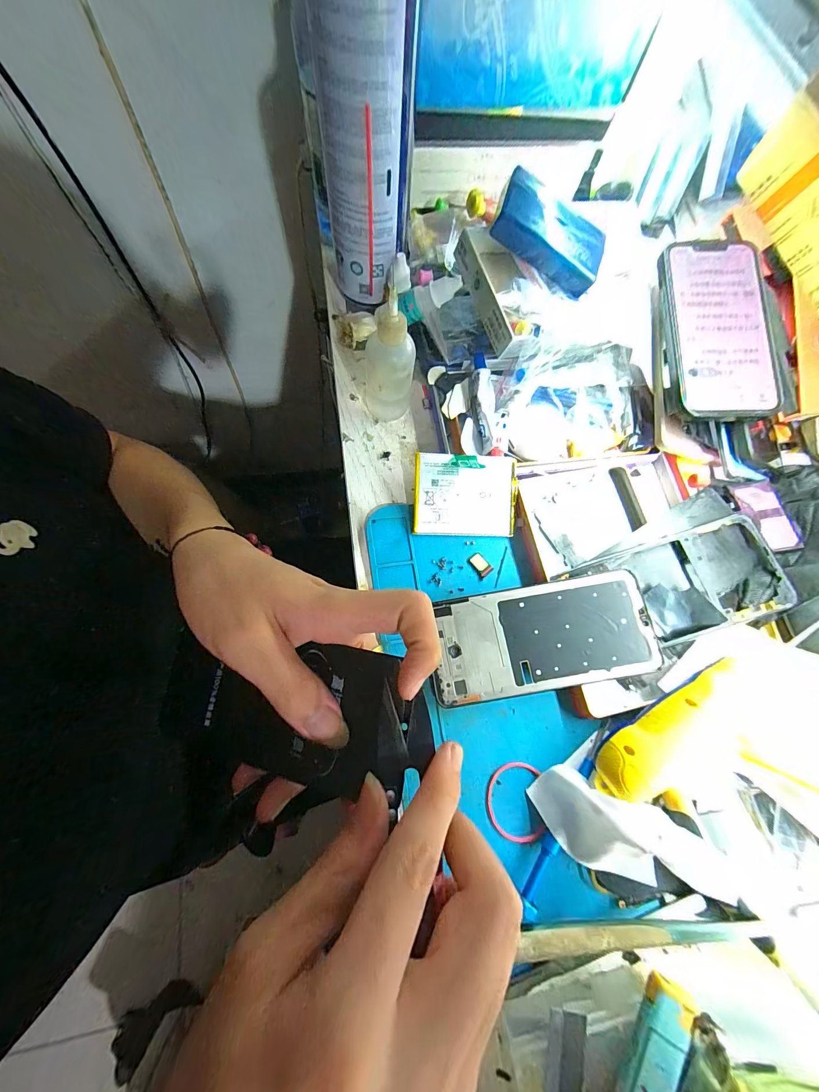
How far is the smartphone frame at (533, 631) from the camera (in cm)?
24.6
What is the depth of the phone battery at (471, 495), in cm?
27.6
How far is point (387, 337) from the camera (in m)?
0.24
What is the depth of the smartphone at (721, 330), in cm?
27.1
